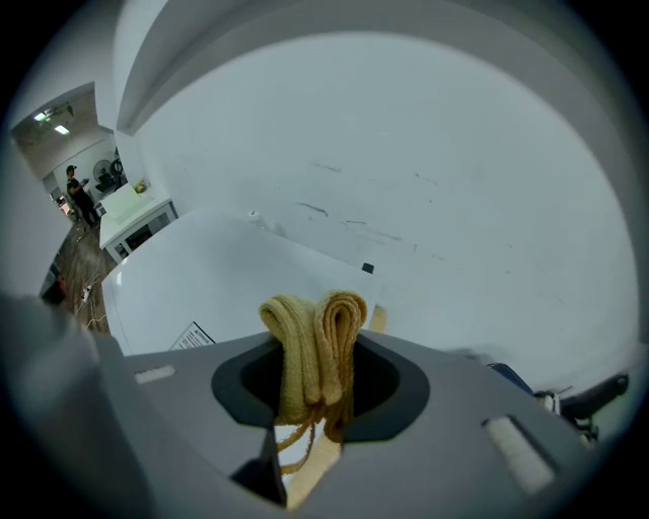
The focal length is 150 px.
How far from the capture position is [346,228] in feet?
1.10

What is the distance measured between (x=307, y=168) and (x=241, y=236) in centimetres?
18.6

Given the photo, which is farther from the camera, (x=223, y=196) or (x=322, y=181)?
(x=223, y=196)

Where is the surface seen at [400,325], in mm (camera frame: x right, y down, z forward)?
(255, 241, 459)

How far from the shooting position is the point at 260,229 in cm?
25.6

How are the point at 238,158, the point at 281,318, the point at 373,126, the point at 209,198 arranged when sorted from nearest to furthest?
the point at 281,318
the point at 373,126
the point at 238,158
the point at 209,198

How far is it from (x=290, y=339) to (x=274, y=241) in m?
0.19

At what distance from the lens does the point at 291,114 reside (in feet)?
0.75

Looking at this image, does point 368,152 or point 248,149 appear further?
point 248,149

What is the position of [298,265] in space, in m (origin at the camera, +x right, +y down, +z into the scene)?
(-0.036, 0.014, 0.210)

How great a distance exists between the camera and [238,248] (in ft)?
0.73

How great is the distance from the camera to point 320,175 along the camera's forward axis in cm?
28.7

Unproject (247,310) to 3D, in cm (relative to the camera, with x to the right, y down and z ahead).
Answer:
(-8.6, 6.4, 15.7)

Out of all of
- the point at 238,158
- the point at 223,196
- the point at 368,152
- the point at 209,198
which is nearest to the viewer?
the point at 368,152

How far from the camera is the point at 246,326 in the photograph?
0.471 feet

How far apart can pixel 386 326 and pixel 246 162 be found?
0.67 metres

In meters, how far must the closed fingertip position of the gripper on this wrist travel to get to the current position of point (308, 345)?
0.04

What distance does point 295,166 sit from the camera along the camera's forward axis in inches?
11.69

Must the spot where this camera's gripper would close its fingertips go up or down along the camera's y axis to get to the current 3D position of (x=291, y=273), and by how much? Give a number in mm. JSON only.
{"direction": "up", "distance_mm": 28}

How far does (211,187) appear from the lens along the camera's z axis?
473 millimetres

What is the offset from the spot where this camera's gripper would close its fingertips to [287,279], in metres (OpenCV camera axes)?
(-0.040, -0.021, 0.087)

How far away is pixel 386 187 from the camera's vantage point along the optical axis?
246 mm

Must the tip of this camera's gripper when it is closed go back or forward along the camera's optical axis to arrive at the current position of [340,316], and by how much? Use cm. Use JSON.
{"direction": "back", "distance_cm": 2.5}

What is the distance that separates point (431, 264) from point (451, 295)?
11.6 centimetres

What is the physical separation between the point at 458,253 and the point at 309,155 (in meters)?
0.35

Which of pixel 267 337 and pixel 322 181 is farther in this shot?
pixel 322 181

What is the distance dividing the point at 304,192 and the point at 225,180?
30.7cm
